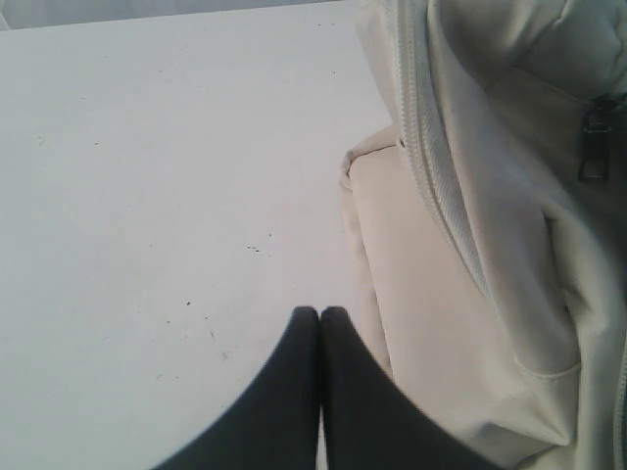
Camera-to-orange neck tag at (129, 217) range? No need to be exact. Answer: Not visible
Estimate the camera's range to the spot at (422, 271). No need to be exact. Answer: 12 in
